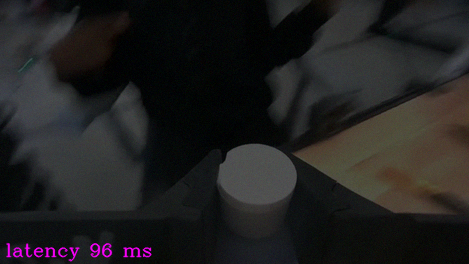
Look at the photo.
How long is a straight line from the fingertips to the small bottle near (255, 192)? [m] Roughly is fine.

0.04 m

